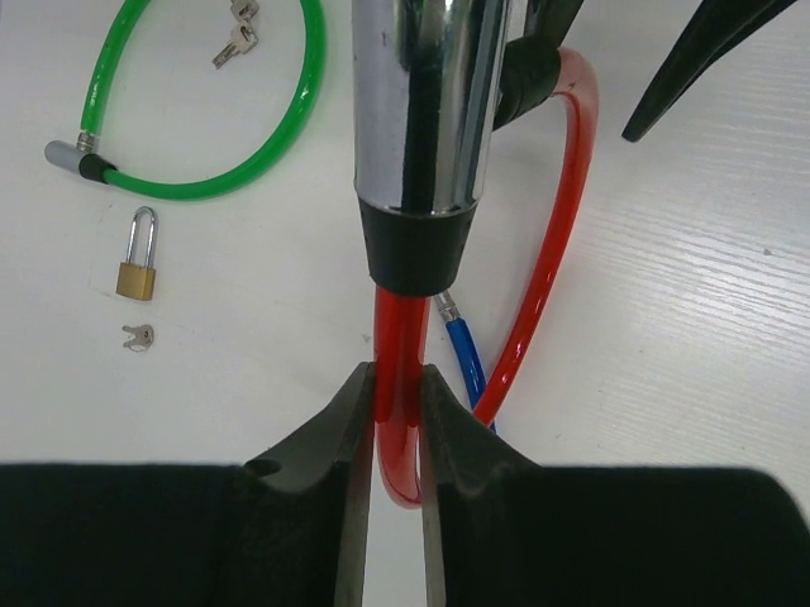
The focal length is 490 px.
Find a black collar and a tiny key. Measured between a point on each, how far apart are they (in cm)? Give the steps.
Black collar: pixel (418, 245), depth ≈ 9.1 cm
Tiny key: pixel (137, 335), depth ≈ 39.5 cm
Difference in the image plane ≈ 22.4 cm
Depth difference = 39.5 - 9.1 = 30.4 cm
Straight-line distance = √(difference in the image plane² + depth difference²) = √(22.4² + 30.4²) = 37.8 cm
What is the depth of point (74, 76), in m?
0.41
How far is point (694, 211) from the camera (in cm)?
25.6
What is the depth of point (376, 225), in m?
0.09
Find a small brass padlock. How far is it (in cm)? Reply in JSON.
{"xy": [137, 272], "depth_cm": 38.4}
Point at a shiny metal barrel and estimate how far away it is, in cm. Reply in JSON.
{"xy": [424, 89], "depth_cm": 7.4}
